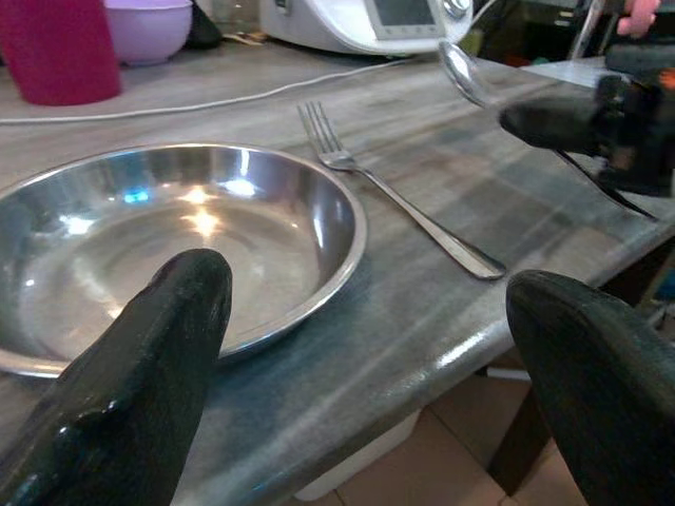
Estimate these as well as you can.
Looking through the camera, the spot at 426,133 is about 36.7 cm away.
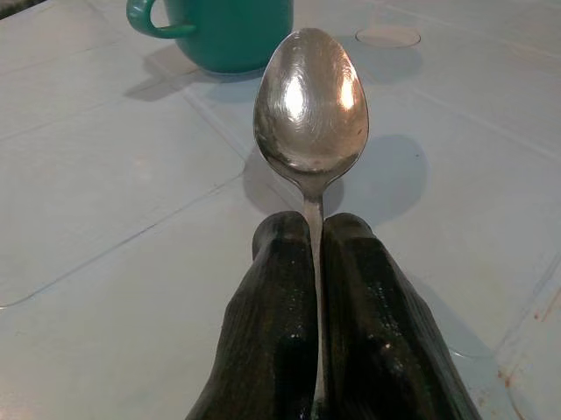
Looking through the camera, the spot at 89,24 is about 32.2 cm away.
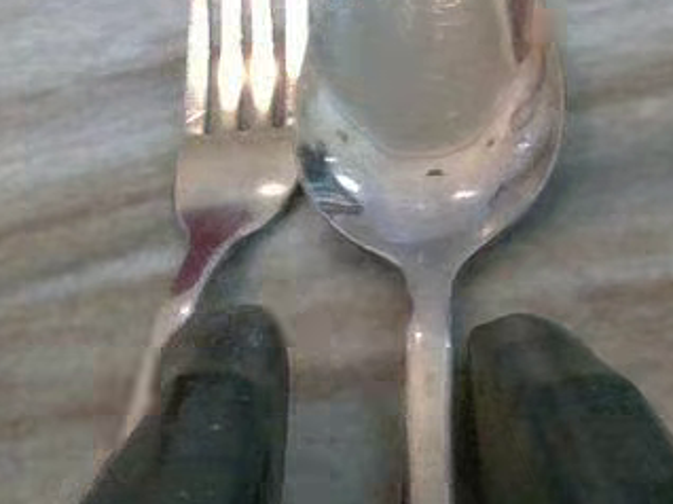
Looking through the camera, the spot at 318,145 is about 13.2 cm away.
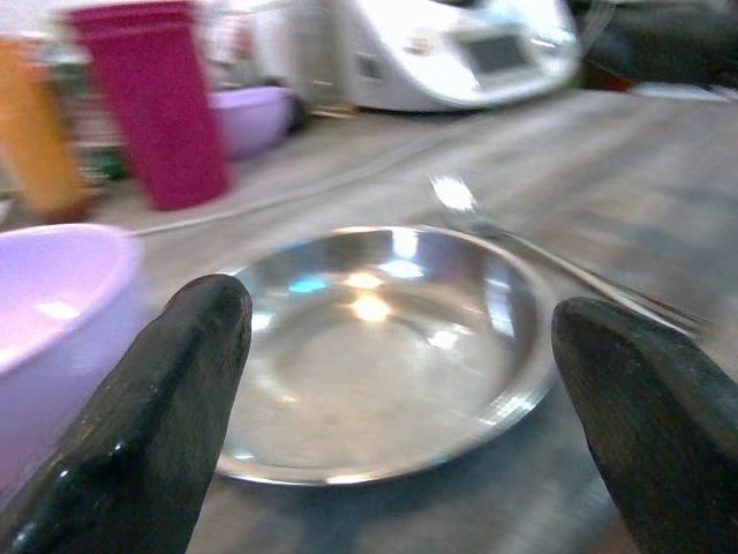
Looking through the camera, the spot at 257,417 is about 17.8 cm away.
